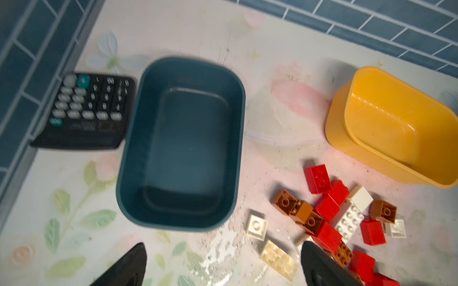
Query: Tell me how wide the square white brick near (256,225) is. Report lengths in cm. Reply in plain English.
Result: I'd say 3.7 centimeters.
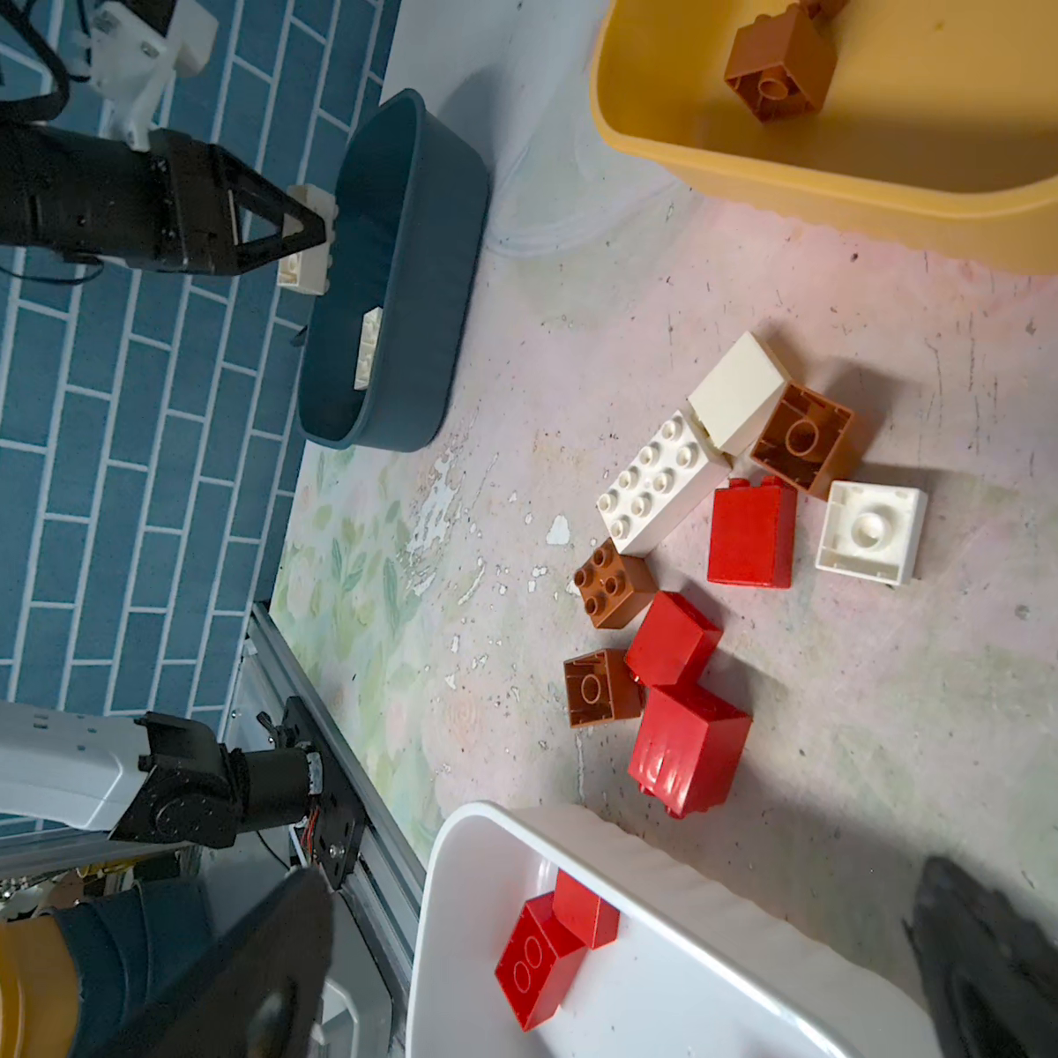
Query: Tell me how wide the cream oblong plastic brick near (677,468) is. Report lengths in cm. Reply in plain English.
Result: I'd say 3.6 centimeters.
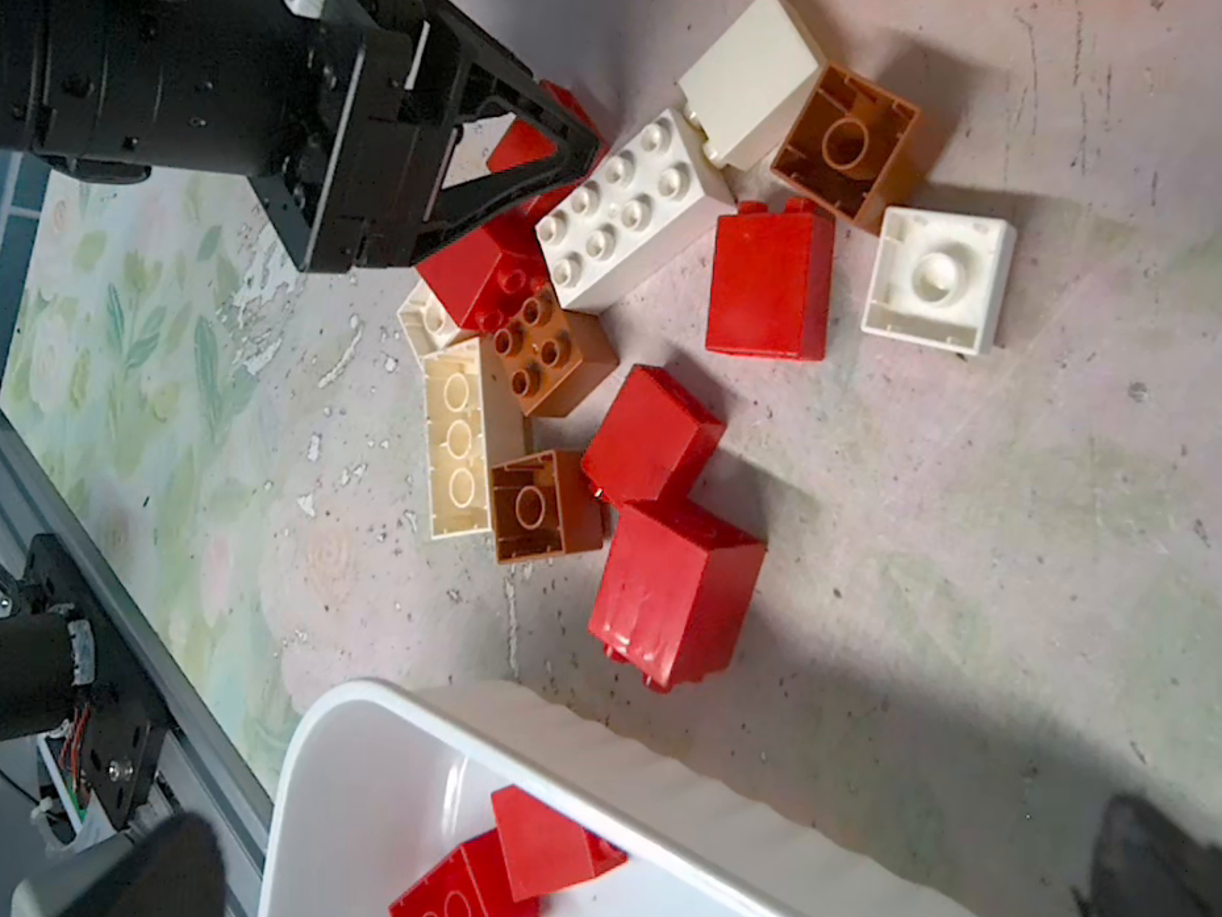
Query: Tell me how wide the brown lego near (843,161) is. Report lengths in cm. Reply in plain English.
Result: I'd say 3.6 centimeters.
